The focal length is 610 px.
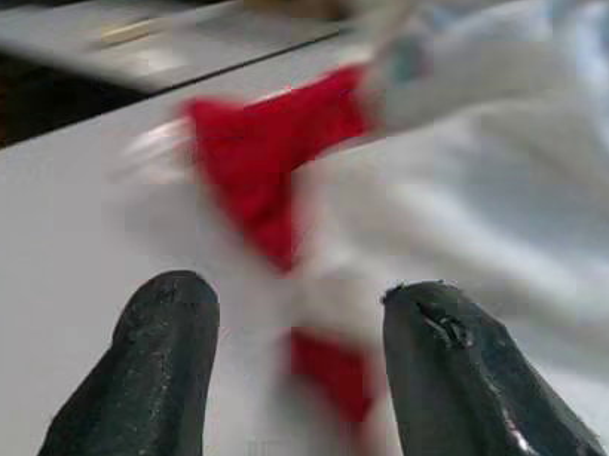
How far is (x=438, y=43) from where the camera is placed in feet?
0.679

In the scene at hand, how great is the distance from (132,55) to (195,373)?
2.660 feet

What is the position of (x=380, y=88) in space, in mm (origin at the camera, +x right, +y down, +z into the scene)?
(27, -52, 229)

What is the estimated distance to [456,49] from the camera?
0.202 meters

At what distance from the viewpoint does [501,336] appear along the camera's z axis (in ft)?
0.254

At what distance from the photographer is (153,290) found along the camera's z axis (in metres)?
0.086

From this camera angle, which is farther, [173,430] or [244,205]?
[244,205]

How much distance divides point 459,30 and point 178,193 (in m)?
0.298

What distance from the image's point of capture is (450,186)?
19.1 cm

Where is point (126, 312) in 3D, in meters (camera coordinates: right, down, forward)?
(-0.025, 0.012, 0.083)

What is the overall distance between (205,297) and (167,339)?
0.016m

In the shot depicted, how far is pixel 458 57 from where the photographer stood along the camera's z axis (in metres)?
0.202

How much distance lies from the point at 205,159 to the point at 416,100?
0.237 meters

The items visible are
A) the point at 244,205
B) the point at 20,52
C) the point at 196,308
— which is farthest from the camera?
the point at 20,52

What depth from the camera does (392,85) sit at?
0.223 meters

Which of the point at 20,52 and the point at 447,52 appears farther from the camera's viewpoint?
the point at 20,52

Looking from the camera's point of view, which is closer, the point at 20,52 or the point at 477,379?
the point at 477,379

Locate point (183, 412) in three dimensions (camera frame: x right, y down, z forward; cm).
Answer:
(-1.4, 2.0, 6.4)

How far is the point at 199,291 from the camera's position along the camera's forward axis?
0.289 ft

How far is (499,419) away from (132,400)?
0.039 m

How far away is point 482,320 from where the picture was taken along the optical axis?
8.1 centimetres

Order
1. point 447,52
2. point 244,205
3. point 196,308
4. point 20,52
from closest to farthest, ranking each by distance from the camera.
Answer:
point 196,308 < point 447,52 < point 244,205 < point 20,52
